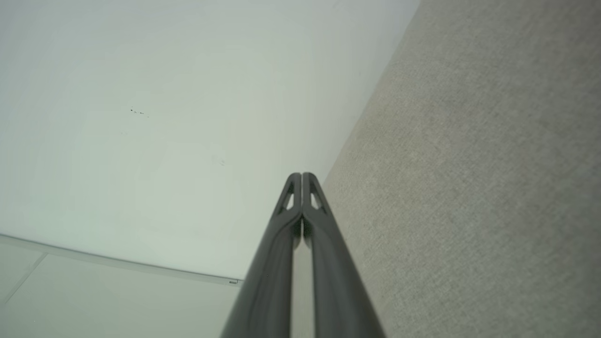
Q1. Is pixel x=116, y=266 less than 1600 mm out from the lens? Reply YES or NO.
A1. YES.

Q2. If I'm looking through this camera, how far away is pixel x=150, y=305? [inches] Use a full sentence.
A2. The z-distance from the camera to pixel x=150, y=305 is 30.4 in.

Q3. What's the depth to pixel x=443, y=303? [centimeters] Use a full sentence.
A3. Relative to the camera, pixel x=443, y=303 sits at a depth of 15.8 cm.

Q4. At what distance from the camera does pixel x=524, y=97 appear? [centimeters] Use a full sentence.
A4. The z-distance from the camera to pixel x=524, y=97 is 14.3 cm.

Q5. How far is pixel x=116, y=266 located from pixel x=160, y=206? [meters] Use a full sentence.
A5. Pixel x=160, y=206 lies at a distance from pixel x=116, y=266 of about 0.322 m.

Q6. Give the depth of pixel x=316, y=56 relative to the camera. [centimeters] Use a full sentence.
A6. Along the camera's viewing axis, pixel x=316, y=56 is 54.4 cm out.

